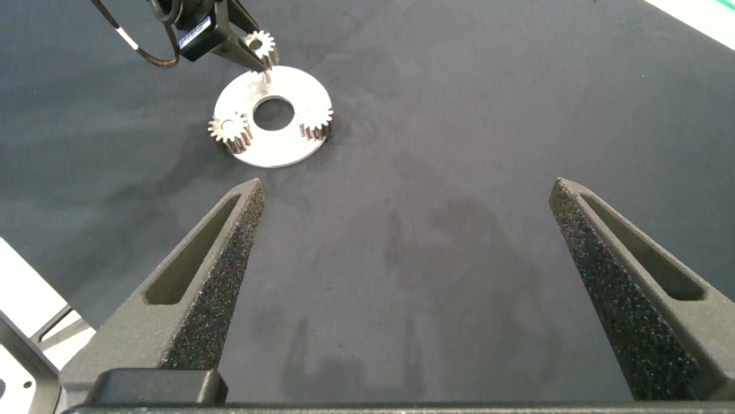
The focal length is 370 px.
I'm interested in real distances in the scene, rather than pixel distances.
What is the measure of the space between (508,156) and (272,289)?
309 mm

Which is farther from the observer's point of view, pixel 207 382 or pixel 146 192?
pixel 146 192

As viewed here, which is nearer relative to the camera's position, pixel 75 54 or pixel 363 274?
pixel 363 274

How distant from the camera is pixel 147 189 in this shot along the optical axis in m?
0.413

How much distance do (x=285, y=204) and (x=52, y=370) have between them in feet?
0.952

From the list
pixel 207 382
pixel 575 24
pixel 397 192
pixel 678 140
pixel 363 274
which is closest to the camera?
pixel 207 382

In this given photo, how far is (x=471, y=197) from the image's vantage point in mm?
427

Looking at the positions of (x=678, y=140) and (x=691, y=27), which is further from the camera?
(x=691, y=27)

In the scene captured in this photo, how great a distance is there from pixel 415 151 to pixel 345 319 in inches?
8.17

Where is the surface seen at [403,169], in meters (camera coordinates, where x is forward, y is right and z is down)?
(0.435, 0.036, -0.044)

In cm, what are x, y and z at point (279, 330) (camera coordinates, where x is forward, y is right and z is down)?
(36.7, -9.2, 12.1)

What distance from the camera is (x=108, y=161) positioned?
1.386ft

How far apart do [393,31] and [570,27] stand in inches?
10.05

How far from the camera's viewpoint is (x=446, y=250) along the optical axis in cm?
40.4

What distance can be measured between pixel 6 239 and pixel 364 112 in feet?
1.336

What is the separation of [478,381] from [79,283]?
410 mm

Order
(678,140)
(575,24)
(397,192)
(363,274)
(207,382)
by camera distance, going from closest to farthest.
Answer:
(207,382)
(363,274)
(397,192)
(678,140)
(575,24)

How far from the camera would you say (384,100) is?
468 mm

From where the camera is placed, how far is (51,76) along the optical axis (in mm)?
460

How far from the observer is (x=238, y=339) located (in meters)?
0.363

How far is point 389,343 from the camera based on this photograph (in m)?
0.368

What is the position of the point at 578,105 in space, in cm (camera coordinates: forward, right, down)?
(48.0, 26.6, -13.3)

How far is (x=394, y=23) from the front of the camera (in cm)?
51.5
